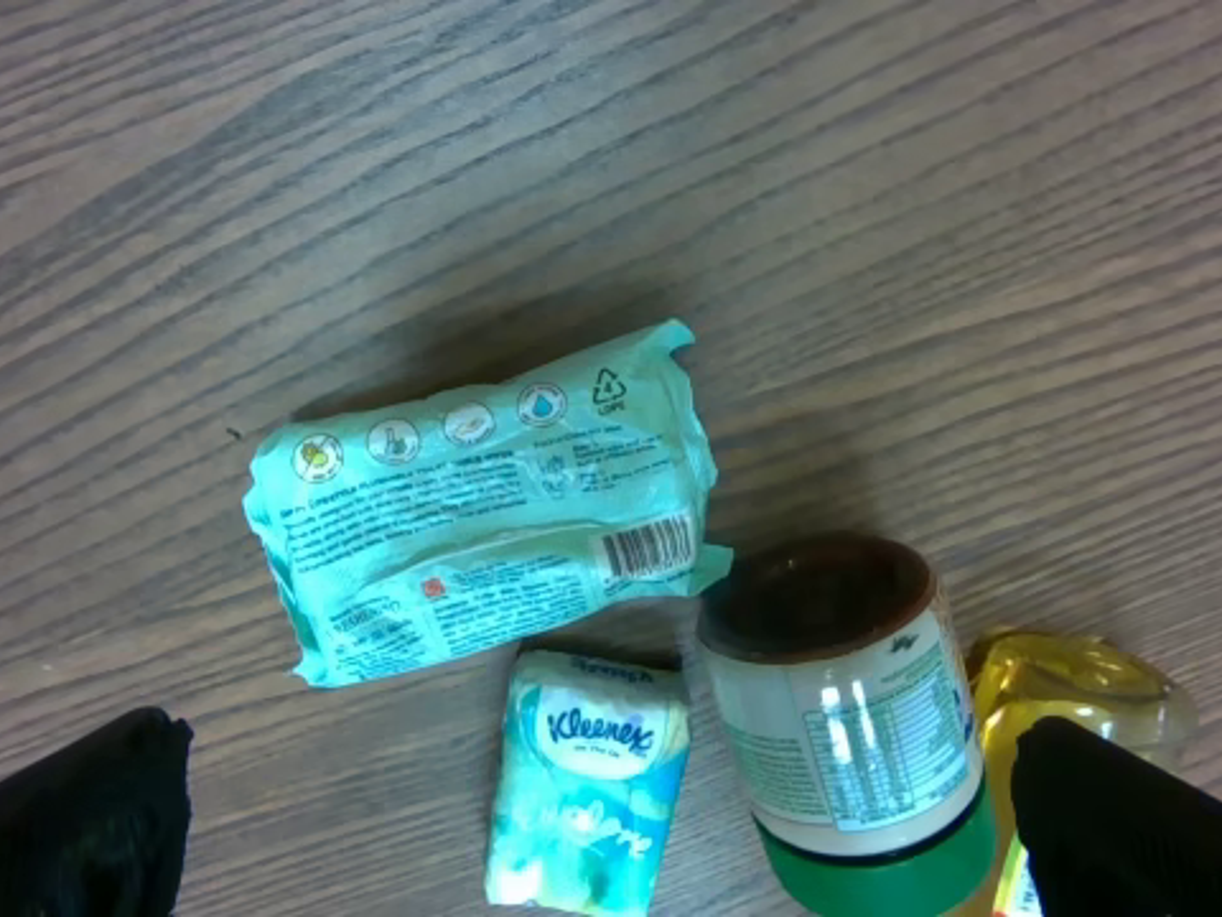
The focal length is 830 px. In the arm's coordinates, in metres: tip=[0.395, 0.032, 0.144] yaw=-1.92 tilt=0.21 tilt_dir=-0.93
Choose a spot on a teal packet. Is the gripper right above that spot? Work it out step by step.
Teal packet: at (479, 510)
Spot straight below the gripper: (568, 466)
Error right in the picture ≈ -0.022 m
Error up in the picture ≈ -0.011 m
Picture right, in the arm's axes = (cos(yaw), sin(yaw)) = (cos(-1.92), sin(-1.92)) = (-0.342, -0.940)
Picture up, in the arm's axes = (-sin(yaw), cos(yaw)) = (0.940, -0.342)
Move = error right * picture right + error up * picture up = -0.022 * (-0.342, -0.940) + (-0.011) * (0.940, -0.342) = (-0.003, 0.024) m
Target = tip + move = (0.395, 0.032) + (-0.003, 0.024) = (0.392, 0.056) m
Length of the move = sqrt((-0.003)^2 + 0.024^2) = 0.024 m
Lined up (within 0.02 m)? 0.024 >= 0.02, so no
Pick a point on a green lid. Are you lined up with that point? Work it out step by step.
Green lid: at (859, 880)
Spot straight below the gripper: (568, 466)
Error right in the picture ≈ 0.071 m
Error up in the picture ≈ -0.099 m
Picture right, in the arm's axes = (cos(yaw), sin(yaw)) = (cos(-1.92), sin(-1.92)) = (-0.342, -0.940)
Picture up, in the arm's axes = (-sin(yaw), cos(yaw)) = (0.940, -0.342)
Move = error right * picture right + error up * picture up = 0.071 * (-0.342, -0.940) + (-0.099) * (0.940, -0.342) = (-0.117, -0.033) m
Target = tip + move = (0.395, 0.032) + (-0.117, -0.033) = (0.278, -0.001) m
Length of the move = sqrt((-0.117)^2 + (-0.033)^2) = 0.122 m
Lined up (within 0.02 m)? 0.122 >= 0.02, so no
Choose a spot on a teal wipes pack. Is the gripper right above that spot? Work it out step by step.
Teal wipes pack: at (596, 739)
Spot straight below the gripper: (568, 466)
Error right in the picture ≈ 0.007 m
Error up in the picture ≈ -0.078 m
Picture right, in the arm's axes = (cos(yaw), sin(yaw)) = (cos(-1.92), sin(-1.92)) = (-0.342, -0.940)
Picture up, in the arm's axes = (-sin(yaw), cos(yaw)) = (0.940, -0.342)
Move = error right * picture right + error up * picture up = 0.007 * (-0.342, -0.940) + (-0.078) * (0.940, -0.342) = (-0.076, 0.020) m
Target = tip + move = (0.395, 0.032) + (-0.076, 0.020) = (0.319, 0.052) m
Length of the move = sqrt((-0.076)^2 + 0.020^2) = 0.079 m
Lined up (within 0.02 m)? 0.079 >= 0.02, so no
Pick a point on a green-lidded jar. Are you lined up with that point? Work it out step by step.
Green-lidded jar: at (823, 632)
Spot straight below the gripper: (568, 466)
Error right in the picture ≈ 0.060 m
Error up in the picture ≈ -0.034 m
Picture right, in the arm's axes = (cos(yaw), sin(yaw)) = (cos(-1.92), sin(-1.92)) = (-0.342, -0.940)
Picture up, in the arm's axes = (-sin(yaw), cos(yaw)) = (0.940, -0.342)
Move = error right * picture right + error up * picture up = 0.060 * (-0.342, -0.940) + (-0.034) * (0.940, -0.342) = (-0.052, -0.045) m
Target = tip + move = (0.395, 0.032) + (-0.052, -0.045) = (0.343, -0.013) m
Length of the move = sqrt((-0.052)^2 + (-0.045)^2) = 0.069 m
Lined up (within 0.02 m)? 0.069 >= 0.02, so no
